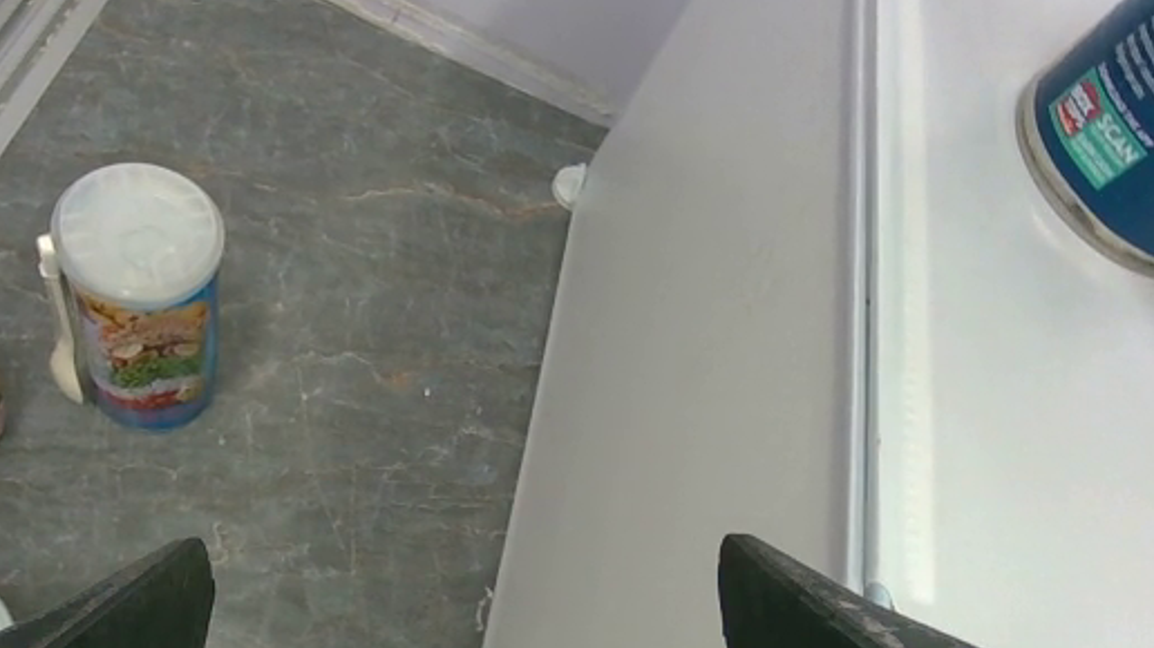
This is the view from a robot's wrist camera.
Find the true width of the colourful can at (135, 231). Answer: 2.2 inches
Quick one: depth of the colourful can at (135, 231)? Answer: 13.9 inches
